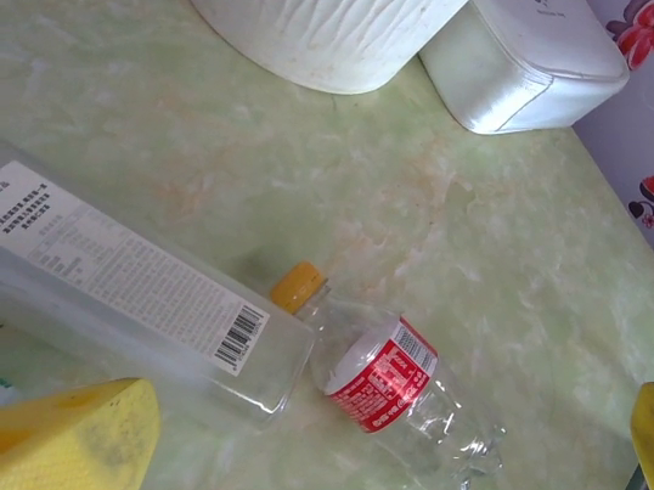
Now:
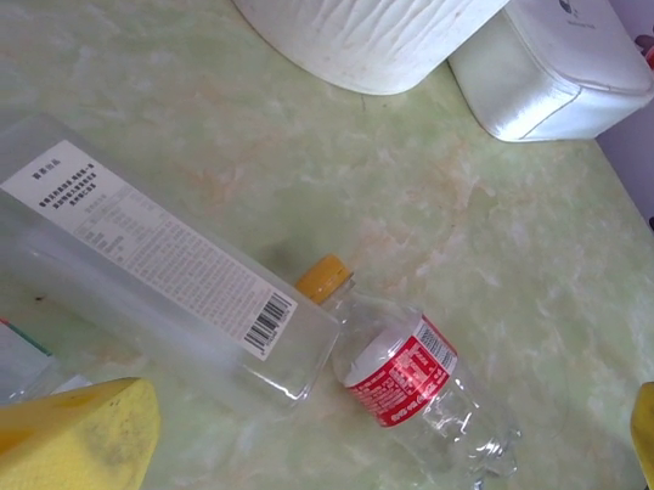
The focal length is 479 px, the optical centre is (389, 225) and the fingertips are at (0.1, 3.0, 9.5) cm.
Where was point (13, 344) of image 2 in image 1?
out of view
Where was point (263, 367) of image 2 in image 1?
[236, 383]
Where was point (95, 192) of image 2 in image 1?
[49, 214]
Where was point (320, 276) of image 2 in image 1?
[293, 284]
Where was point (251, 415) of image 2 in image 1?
[228, 430]
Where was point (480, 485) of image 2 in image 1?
[467, 485]
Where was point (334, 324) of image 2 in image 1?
[309, 332]
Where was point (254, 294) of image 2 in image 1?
[223, 309]
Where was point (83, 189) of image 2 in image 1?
[35, 211]
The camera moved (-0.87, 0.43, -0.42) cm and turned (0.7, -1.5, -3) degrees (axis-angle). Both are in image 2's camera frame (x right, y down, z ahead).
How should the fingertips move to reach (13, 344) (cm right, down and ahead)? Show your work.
Match in image 1: out of view, so can't triangulate
Depth by eye ≈ 17.7 cm
Right of the camera ≈ -14.1 cm
Down from the camera ≈ 4.4 cm
From the fingertips = (right, down, depth) − fingertips = (-14.1, 4.4, 17.7) − (0.1, 3.0, 9.5) = (-14.2, 1.4, 8.2) cm
Between the fingers? no
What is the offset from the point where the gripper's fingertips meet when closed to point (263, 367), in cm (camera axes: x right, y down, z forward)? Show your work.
Match in image 1: (236, 383)
Lens distortion: small
With the camera's turn undone = (236, 383) rotated by (-0.7, 1.5, 3) degrees = (241, 380)
Disparity in x = 241 − 263 = -22 px
Pixels from centre = 241 − 389 = -148 px
Depth = (focal length × move right − pixels from centre × move ahead) ÷ disparity = (479 × (-0.87) − (-148) × (-0.42)) ÷ (-22) = (-416.73 − 62.16) ÷ (-22) = -478.89 ÷ (-22) = 21.8 cm
Right of the camera = (x − centre x) × depth ÷ focal length = (263 − 389) × 21.8 ÷ 479 = -5.7 cm
Down from the camera = (y − centre y) × depth ÷ focal length = (367 − 225) × 21.8 ÷ 479 = 6.5 cm
From the fingertips = (right, down, depth) − fingertips = (-5.7, 6.5, 21.8) − (0.1, 3.0, 9.5) = (-5.8, 3.5, 12.3) cm
Between the fingers? no
